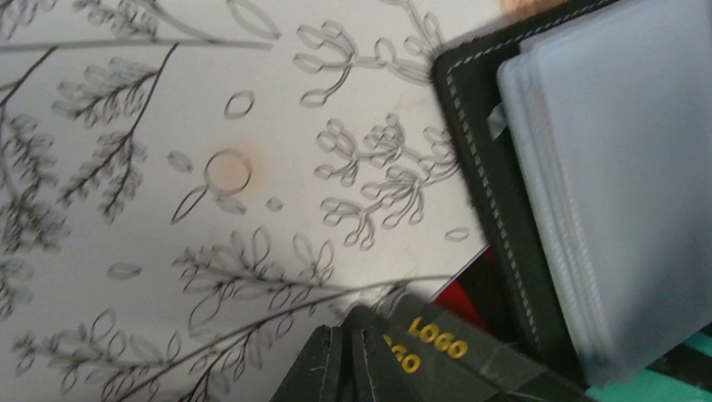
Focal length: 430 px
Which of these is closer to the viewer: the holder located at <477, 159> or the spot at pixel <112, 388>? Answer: spot at pixel <112, 388>
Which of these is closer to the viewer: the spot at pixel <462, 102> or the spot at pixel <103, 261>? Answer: spot at pixel <103, 261>
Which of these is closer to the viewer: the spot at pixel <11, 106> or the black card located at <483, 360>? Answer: spot at pixel <11, 106>
